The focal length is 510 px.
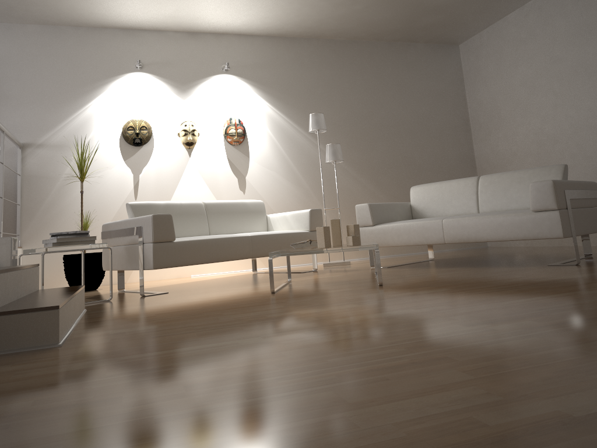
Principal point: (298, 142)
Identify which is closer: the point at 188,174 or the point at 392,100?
the point at 188,174

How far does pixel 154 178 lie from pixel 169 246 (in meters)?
1.99

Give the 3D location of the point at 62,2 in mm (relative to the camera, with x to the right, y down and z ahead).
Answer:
(-2346, -1391, 5067)

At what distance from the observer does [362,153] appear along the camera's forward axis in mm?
6417

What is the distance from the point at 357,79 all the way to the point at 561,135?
8.07 ft

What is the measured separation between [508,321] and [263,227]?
11.7 ft

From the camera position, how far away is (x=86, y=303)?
11.3ft

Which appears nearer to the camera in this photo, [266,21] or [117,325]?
[117,325]

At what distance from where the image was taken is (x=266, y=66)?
6.25 m

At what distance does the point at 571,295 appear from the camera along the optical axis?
2178mm

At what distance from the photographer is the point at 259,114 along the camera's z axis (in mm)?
6098

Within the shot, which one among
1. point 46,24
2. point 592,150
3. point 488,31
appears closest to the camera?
point 592,150

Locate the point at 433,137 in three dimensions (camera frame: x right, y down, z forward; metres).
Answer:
(1.79, -0.07, 6.79)

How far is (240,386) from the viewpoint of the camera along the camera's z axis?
48.1 inches

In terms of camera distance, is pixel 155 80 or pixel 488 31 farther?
pixel 488 31

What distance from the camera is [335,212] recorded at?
6154 millimetres

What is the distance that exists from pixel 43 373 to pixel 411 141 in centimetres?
565

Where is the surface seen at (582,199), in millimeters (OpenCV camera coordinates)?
(2068, 418, 3715)

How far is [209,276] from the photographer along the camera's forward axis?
5.26 m

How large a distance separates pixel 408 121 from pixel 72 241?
14.7 feet

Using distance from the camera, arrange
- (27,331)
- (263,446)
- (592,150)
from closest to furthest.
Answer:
(263,446)
(27,331)
(592,150)

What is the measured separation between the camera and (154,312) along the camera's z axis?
8.91 feet

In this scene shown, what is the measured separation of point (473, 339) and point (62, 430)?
110 centimetres
